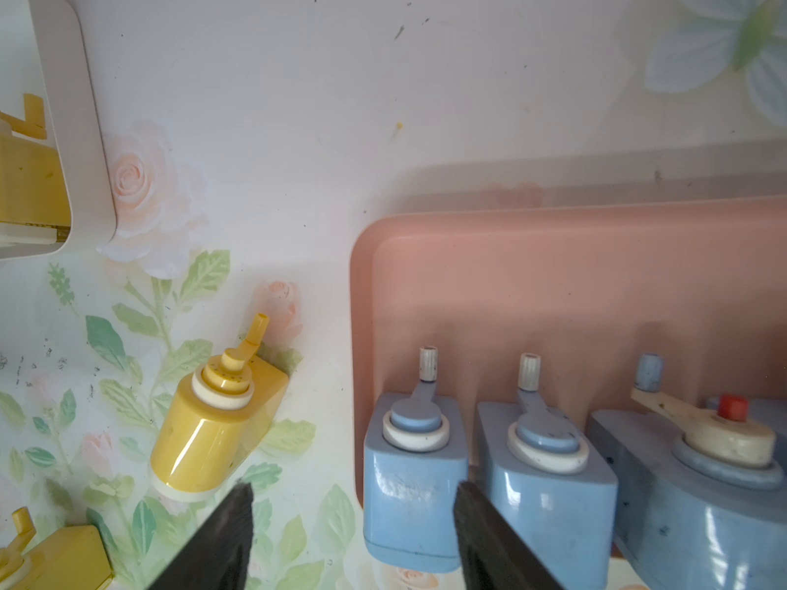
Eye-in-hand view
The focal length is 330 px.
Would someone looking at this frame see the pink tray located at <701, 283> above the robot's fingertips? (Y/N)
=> Y
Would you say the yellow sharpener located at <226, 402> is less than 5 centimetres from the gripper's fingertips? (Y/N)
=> N
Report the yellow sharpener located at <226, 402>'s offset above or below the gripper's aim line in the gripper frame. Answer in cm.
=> 3.9 centimetres down
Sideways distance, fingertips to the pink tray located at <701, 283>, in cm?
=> 20.2 centimetres to the right
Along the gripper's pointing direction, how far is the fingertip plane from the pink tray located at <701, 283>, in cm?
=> 11.7 centimetres
